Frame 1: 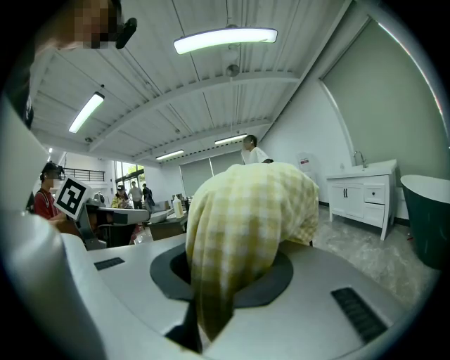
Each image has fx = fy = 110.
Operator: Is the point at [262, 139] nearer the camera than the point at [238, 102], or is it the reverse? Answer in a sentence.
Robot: Between the point at [262, 139] and the point at [238, 102], the lens is nearest to the point at [238, 102].
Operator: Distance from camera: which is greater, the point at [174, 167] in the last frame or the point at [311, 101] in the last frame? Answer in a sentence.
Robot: Between the point at [174, 167] in the last frame and the point at [311, 101] in the last frame, the greater distance from the camera belongs to the point at [174, 167] in the last frame.
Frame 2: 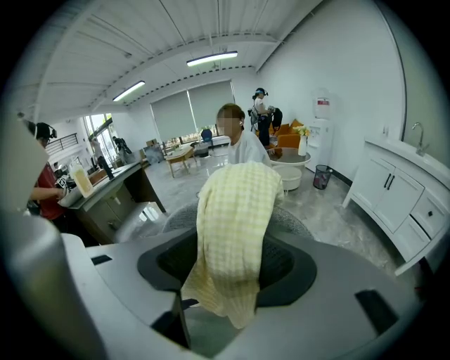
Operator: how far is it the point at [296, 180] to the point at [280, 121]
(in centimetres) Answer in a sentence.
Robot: The straight-line distance between the point at [296, 180] and the point at [280, 121] is 157 centimeters.
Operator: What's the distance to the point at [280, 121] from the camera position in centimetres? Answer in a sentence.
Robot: Measured from the camera, the point at [280, 121] is 200 centimeters away.
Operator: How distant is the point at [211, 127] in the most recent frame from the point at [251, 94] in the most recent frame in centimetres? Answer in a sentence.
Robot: Between the point at [251, 94] in the most recent frame and the point at [211, 127] in the most recent frame, the distance is 198 centimeters.
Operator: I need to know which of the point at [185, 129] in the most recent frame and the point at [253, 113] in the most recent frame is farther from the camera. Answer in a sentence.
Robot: Ranking the point at [185, 129] in the most recent frame and the point at [253, 113] in the most recent frame by depth, the farther comes out as the point at [185, 129] in the most recent frame.
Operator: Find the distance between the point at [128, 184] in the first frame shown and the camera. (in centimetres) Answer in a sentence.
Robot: The estimated depth of the point at [128, 184] in the first frame shown from the camera is 530 centimeters.
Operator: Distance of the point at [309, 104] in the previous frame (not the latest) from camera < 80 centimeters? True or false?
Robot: false
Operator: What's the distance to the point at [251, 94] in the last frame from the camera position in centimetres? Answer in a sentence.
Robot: In camera coordinates, the point at [251, 94] in the last frame has a depth of 326 centimeters.
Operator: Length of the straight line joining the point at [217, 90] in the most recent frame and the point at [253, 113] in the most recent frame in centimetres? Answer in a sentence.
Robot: From the point at [217, 90] in the most recent frame to the point at [253, 113] in the most recent frame it is 249 centimeters.
